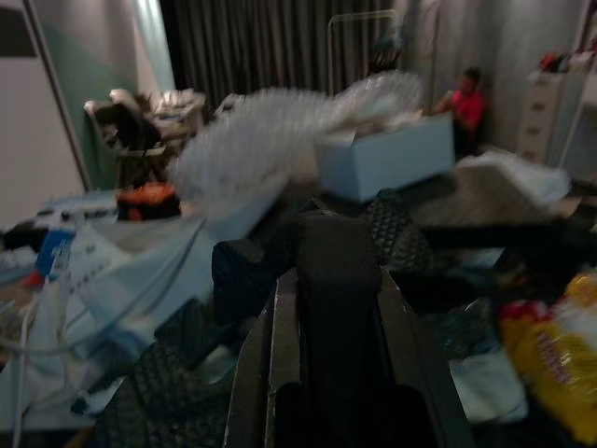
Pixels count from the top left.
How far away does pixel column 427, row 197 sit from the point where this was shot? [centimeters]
28.2 centimeters
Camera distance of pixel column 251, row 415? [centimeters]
6.3 centimeters
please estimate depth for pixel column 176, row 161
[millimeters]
291 millimeters
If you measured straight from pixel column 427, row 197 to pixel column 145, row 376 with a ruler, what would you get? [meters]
0.225 meters
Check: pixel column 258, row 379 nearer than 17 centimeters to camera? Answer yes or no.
Yes
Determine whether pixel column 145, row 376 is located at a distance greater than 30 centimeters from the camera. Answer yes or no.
No
